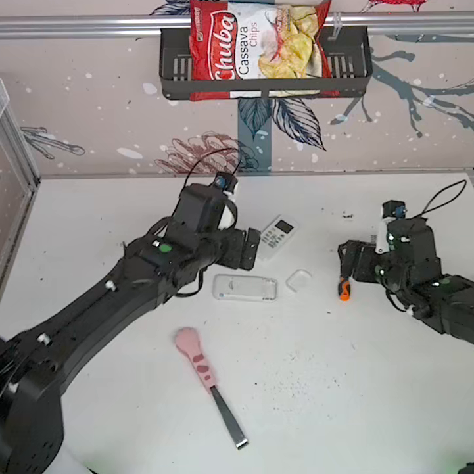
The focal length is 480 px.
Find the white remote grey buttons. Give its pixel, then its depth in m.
(226, 287), 1.006 m
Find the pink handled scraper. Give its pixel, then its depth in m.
(187, 338), 0.930 m
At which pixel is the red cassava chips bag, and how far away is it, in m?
(237, 48), 0.887 m
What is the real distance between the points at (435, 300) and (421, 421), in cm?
33.6
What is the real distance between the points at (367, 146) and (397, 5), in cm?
36.6
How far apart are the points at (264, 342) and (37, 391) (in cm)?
57.9
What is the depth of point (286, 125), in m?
1.18
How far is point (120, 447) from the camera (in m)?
0.84
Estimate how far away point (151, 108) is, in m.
1.13
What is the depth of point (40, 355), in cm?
45.8
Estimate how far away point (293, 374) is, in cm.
89.9
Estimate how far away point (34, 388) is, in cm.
42.6
